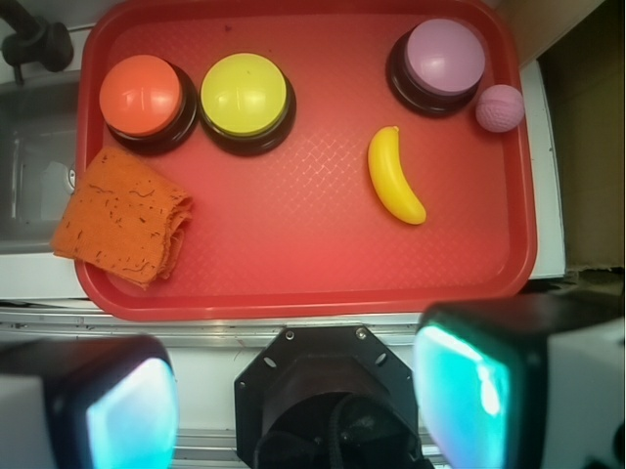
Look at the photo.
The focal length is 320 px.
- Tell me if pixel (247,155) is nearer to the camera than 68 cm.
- yes
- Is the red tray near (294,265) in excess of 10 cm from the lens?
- yes
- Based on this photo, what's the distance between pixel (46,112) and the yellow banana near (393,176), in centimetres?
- 33.9 cm
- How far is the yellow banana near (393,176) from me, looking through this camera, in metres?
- 0.268 m
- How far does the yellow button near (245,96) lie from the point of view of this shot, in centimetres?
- 25.8 cm
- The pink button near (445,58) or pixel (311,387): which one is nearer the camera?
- pixel (311,387)
